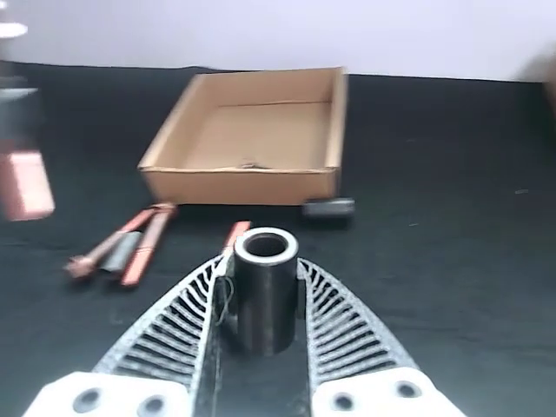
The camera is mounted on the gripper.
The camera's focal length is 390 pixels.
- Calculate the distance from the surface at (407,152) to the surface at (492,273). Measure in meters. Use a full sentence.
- As the crow flies, the surface at (407,152) to the surface at (492,273) is 0.134 m.
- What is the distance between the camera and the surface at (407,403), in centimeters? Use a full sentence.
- The camera sees the surface at (407,403) at a depth of 7.2 cm.
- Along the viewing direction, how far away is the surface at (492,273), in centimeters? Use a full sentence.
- The range from the camera to the surface at (492,273) is 25.7 cm.
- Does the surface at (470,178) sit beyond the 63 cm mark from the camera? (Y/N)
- N
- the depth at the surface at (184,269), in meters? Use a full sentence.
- The surface at (184,269) is at a depth of 0.289 m.
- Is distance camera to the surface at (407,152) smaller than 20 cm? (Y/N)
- N
